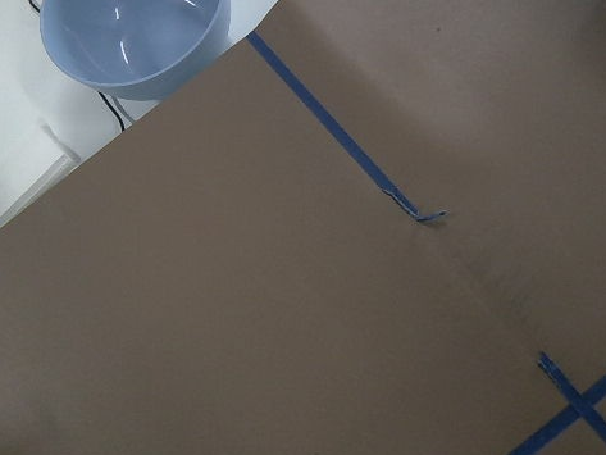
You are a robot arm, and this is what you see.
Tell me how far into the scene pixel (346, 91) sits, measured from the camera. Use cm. About 50.1 cm.
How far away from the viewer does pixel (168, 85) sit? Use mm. About 566 mm.
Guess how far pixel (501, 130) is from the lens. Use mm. About 463 mm.
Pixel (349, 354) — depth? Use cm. About 44.1 cm.
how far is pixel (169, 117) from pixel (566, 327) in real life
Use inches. About 14.4 in.
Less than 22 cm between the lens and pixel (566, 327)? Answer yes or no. No.
